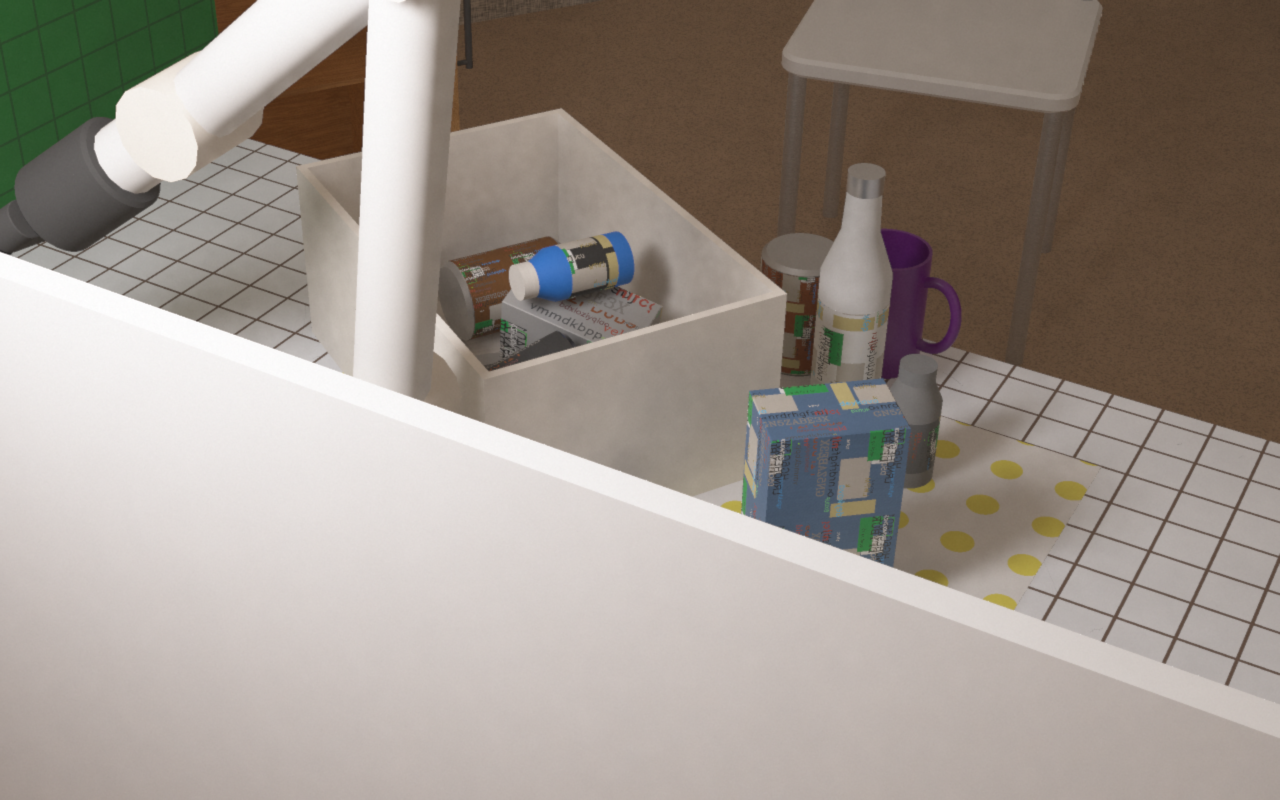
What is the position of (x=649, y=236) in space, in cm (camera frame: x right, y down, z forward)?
(0.8, -14.2, 154.4)

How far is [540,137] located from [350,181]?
188mm

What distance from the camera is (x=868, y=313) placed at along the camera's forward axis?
4.798 ft

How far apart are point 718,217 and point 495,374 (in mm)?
1934

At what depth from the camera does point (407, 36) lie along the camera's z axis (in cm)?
104.6

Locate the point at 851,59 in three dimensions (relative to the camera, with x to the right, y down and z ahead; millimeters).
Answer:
(312, -502, 2617)

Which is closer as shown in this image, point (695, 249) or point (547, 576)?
point (547, 576)

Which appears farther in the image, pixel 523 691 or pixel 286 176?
pixel 286 176

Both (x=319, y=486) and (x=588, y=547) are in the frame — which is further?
(x=319, y=486)

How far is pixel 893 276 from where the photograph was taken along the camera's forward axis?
1.533 m

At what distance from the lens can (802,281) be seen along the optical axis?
153.3cm

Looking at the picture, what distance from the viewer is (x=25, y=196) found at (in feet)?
4.226

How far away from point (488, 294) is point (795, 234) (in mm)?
279

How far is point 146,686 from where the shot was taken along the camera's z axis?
3.754ft

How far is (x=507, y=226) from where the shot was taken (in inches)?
66.09

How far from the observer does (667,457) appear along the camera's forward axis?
4.609 feet

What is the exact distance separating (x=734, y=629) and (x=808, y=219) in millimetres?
2376

